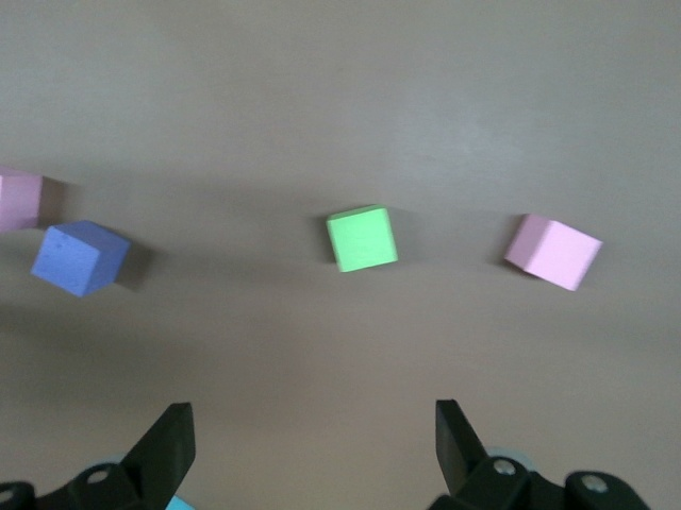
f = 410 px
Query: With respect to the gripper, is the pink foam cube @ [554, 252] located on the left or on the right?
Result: right
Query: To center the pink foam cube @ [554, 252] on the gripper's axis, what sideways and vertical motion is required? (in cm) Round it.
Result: right: 24 centimetres / up: 3 centimetres
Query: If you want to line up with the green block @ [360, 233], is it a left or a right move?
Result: right
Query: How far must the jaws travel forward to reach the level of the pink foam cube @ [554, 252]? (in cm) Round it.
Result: 27 centimetres
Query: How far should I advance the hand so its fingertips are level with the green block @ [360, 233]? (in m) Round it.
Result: 0.28 metres
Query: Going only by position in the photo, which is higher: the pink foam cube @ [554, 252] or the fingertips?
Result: the pink foam cube @ [554, 252]
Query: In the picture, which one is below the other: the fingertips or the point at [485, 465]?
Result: the point at [485, 465]
